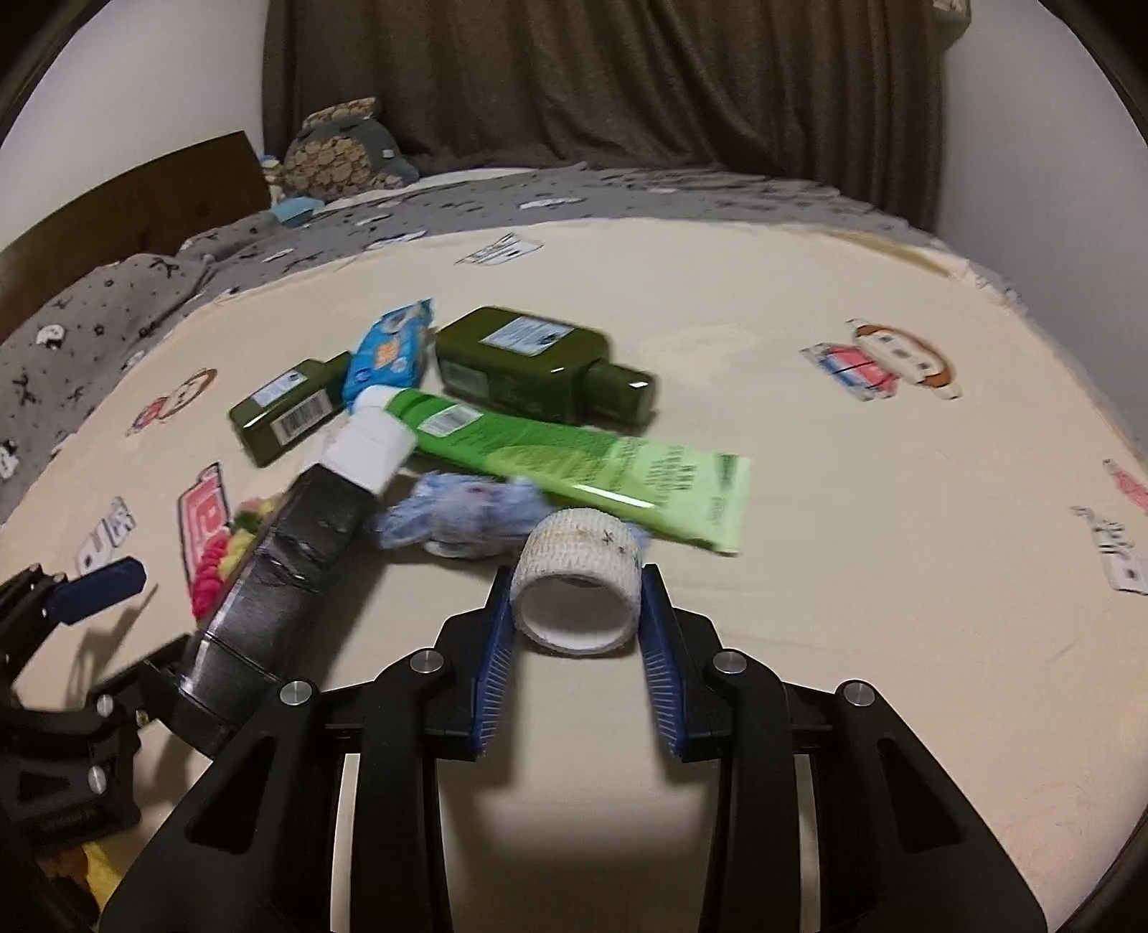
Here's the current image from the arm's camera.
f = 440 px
[INFO] the white roll at (575, 588) est. width: 0.03 meters
[INFO] greater camera distance (the blue packet, the white roll at (575, 588)): The blue packet
[INFO] the green tube depth (from camera): 0.14 meters
